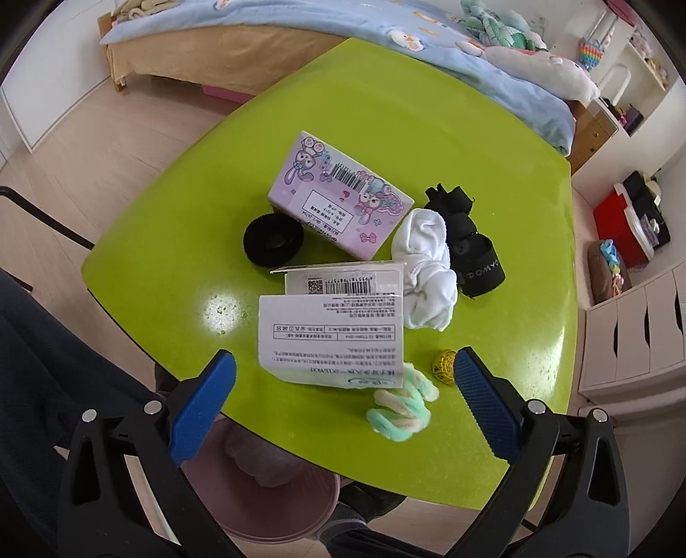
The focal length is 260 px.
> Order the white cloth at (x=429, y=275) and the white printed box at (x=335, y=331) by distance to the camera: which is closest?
Looks like the white printed box.
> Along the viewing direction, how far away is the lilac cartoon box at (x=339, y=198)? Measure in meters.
The depth is 0.122 meters.
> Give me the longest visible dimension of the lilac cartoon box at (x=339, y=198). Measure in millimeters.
63 millimeters.
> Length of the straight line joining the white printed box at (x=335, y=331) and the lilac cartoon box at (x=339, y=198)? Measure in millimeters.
roughly 62 millimeters
